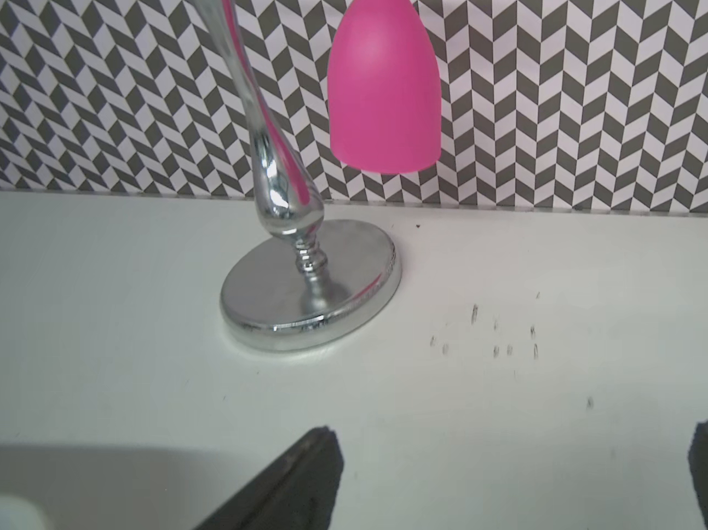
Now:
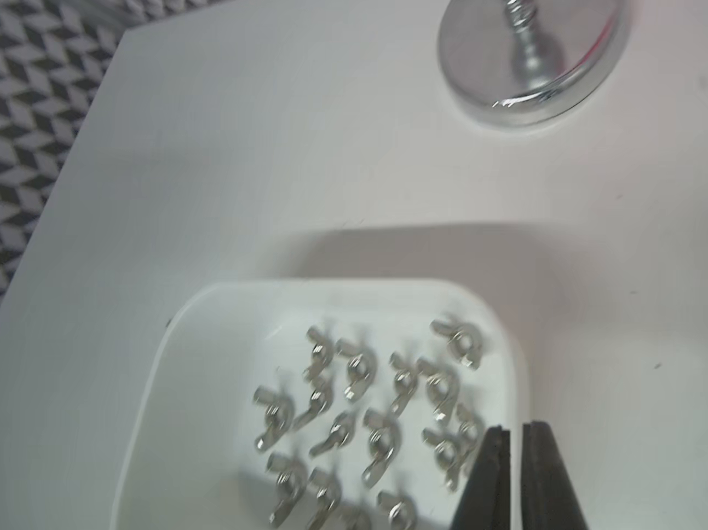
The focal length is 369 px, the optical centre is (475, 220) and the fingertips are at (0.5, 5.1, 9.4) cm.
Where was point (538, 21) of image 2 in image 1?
[326, 270]
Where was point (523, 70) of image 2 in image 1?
[308, 306]
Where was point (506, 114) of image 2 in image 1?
[264, 339]
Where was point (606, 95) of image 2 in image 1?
[359, 337]
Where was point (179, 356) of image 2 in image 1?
out of view
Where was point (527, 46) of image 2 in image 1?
[314, 288]
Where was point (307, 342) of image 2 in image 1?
out of view
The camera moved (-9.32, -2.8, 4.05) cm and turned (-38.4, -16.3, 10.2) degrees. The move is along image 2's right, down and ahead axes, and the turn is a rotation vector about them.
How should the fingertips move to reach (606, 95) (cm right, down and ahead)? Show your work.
Match in image 1: (359, 337)
Lens distortion: small
With the camera's turn undone = (359, 337) rotated by (38.4, 16.3, -10.2) degrees = (469, 89)
Disparity in x = 469 - 606 = -137 px
Pixels from centre = 469 - 475 = -6 px
Depth = (focal length * move right - pixels from centre * move ahead) / disparity = (369 * (-9.32) - (-6) * 4.05) / (-137) = (-3439.08 - (-24.3)) / (-137) = -3414.78 / (-137) = 24.9 cm
Right of the camera ~ 8.9 cm
Down from the camera ~ -7.9 cm
From the fingertips = (right, down, depth) - fingertips = (8.9, -7.9, 24.9) - (0.5, 5.1, 9.4) = (8.4, -13.0, 15.5) cm
Between the fingers? no
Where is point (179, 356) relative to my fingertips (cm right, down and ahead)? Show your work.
Match in image 1: out of view, so can't triangulate
Depth by eye ~ 25.5 cm
Right of the camera ~ -20.6 cm
Down from the camera ~ 8.8 cm
From the fingertips = (right, down, depth) - fingertips = (-20.6, 8.8, 25.5) - (0.5, 5.1, 9.4) = (-21.1, 3.7, 16.1) cm
Between the fingers? no
